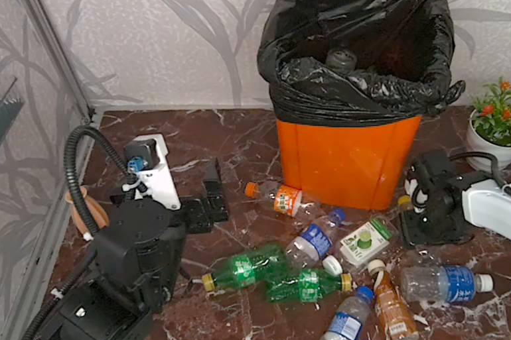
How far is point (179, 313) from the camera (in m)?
0.898
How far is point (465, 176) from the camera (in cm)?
73.9
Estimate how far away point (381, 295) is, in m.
0.876
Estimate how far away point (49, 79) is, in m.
1.120
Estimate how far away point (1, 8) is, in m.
0.937
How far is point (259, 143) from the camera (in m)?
1.163
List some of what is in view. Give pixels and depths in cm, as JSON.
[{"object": "black bin liner bag", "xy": [346, 51], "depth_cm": 103.8}, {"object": "amber tea bottle", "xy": [388, 299], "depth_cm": 85.9}, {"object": "orange cap bottle near bin", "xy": [290, 201], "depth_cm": 99.2}]
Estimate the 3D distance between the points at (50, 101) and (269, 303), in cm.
68.8
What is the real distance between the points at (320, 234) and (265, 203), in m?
0.137
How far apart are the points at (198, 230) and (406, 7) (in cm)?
58.5
